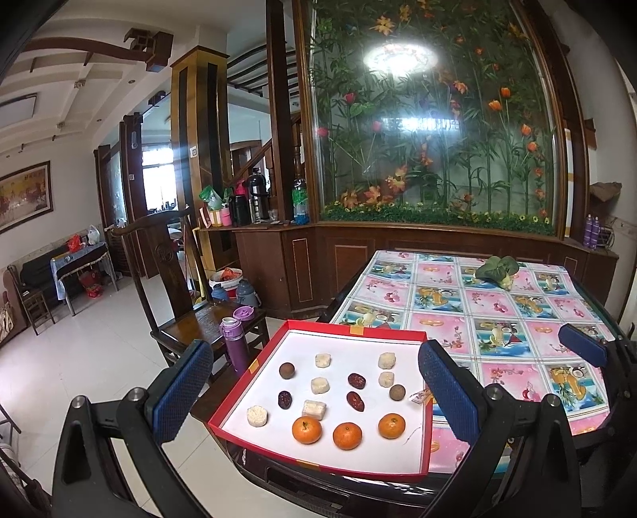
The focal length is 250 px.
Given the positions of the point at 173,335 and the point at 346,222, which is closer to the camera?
the point at 173,335

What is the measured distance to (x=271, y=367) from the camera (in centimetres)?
37.6

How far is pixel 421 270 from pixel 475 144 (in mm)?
1110

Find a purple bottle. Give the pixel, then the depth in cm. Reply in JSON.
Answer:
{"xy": [235, 342], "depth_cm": 64.9}

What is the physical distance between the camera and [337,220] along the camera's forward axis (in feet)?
5.377

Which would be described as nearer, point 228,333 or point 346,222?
point 228,333

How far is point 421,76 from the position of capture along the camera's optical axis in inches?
43.22

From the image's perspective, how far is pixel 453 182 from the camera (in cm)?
130.3

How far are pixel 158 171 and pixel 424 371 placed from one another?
5.560m

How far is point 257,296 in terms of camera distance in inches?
71.22

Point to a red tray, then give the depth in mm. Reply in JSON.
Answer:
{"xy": [350, 332], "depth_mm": 427}

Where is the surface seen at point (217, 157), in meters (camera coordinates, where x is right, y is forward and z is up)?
(-0.900, 1.962, 1.026)

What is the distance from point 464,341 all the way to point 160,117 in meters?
5.105

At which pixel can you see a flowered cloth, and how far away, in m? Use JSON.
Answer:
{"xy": [497, 314], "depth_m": 0.451}

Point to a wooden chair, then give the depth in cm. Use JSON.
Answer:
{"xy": [198, 318], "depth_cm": 103.2}

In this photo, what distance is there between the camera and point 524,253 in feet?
3.755

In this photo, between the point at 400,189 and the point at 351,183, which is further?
the point at 351,183

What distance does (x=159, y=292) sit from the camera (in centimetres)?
254.7

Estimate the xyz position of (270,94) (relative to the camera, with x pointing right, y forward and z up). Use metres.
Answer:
(-0.324, 1.416, 1.256)

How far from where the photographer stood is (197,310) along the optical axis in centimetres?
112.1

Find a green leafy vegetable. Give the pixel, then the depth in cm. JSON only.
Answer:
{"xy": [496, 271], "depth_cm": 56.7}

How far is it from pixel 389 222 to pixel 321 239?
49.0 cm
